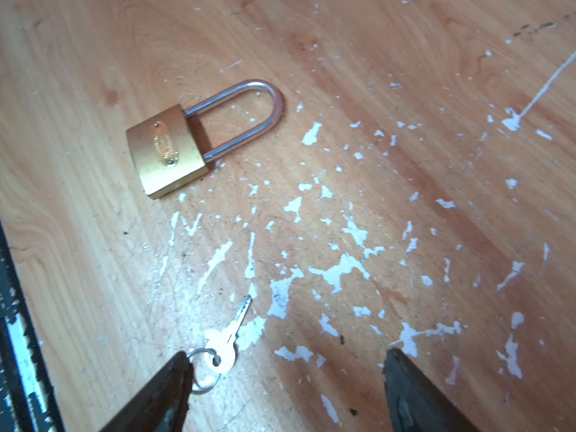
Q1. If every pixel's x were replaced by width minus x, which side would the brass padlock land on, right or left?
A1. Right

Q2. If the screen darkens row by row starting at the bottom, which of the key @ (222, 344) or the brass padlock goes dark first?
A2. The key

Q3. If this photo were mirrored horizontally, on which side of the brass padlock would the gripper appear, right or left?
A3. Left

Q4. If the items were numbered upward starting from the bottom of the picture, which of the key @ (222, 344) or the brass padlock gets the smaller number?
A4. The key

